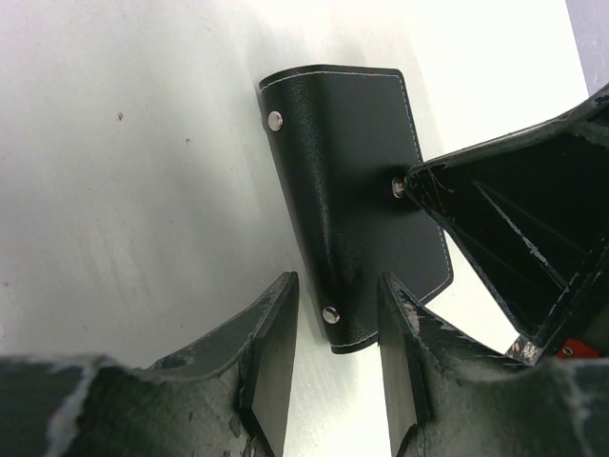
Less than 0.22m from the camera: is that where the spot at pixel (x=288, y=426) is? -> Yes.
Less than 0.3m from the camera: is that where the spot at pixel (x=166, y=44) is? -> Yes.
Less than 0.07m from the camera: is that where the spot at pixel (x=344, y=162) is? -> No.
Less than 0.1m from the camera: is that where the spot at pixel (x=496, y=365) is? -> Yes.
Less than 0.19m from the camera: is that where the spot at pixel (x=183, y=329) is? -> Yes.
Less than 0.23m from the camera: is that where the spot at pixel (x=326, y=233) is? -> Yes.
